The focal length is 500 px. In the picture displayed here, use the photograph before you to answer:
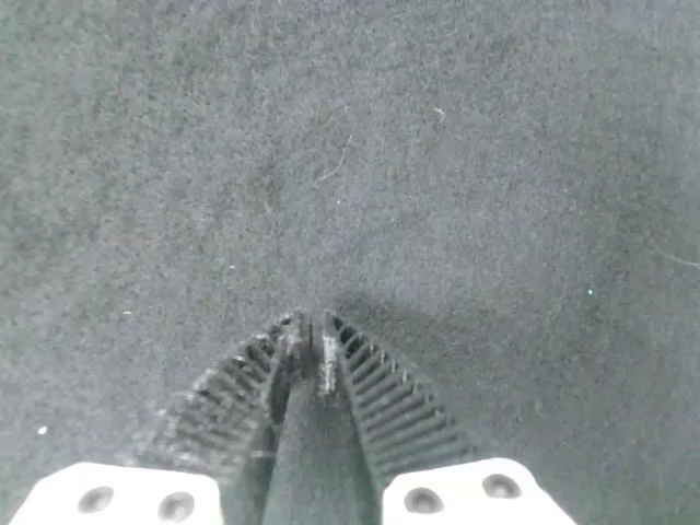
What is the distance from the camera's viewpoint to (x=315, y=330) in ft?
0.449

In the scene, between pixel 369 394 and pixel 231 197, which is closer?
pixel 369 394

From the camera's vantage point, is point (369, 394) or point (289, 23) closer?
point (369, 394)

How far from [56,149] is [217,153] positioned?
0.136 ft

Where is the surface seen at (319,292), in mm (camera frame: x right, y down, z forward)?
(-7, 10, 138)

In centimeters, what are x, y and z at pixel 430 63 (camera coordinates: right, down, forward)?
(2.5, -5.6, 14.5)

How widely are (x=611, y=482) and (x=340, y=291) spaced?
0.097m

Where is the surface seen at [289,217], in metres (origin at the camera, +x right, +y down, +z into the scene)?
(-0.015, -0.011, 0.138)

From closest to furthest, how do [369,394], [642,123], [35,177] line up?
[369,394] → [35,177] → [642,123]

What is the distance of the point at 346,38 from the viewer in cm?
14.2

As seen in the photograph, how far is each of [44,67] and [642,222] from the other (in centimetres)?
17.5

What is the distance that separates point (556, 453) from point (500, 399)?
0.89 inches

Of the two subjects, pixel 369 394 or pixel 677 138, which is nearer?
pixel 369 394

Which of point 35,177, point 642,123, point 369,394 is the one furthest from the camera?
point 642,123

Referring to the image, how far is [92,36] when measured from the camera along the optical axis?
134 millimetres

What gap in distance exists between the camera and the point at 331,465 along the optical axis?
13.1 cm

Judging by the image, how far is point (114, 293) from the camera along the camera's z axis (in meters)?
0.131

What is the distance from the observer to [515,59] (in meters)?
0.148

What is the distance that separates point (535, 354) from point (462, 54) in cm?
9.1

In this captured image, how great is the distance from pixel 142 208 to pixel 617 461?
0.153 m

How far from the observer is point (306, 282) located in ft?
0.450

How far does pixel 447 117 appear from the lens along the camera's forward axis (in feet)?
0.474

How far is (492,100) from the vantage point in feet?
0.480
